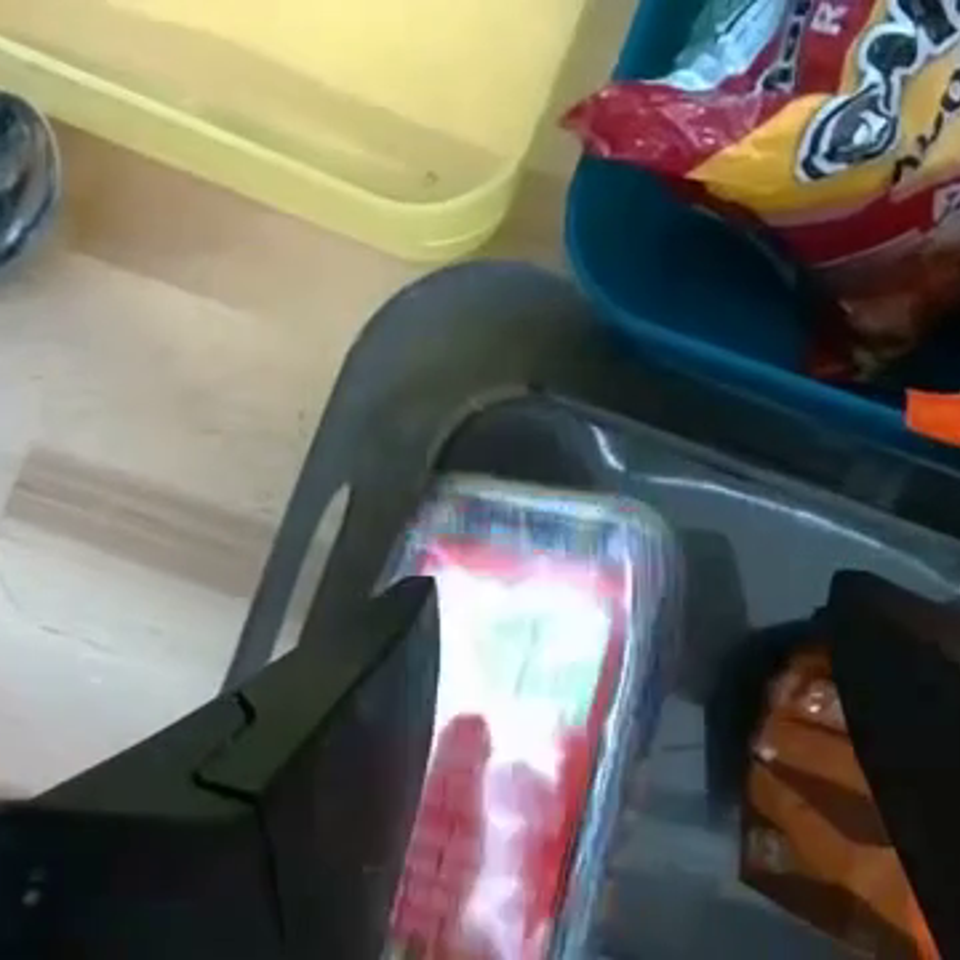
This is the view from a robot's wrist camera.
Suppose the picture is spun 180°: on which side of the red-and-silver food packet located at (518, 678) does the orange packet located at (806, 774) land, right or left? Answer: left
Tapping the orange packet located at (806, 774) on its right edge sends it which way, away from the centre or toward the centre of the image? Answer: toward the centre
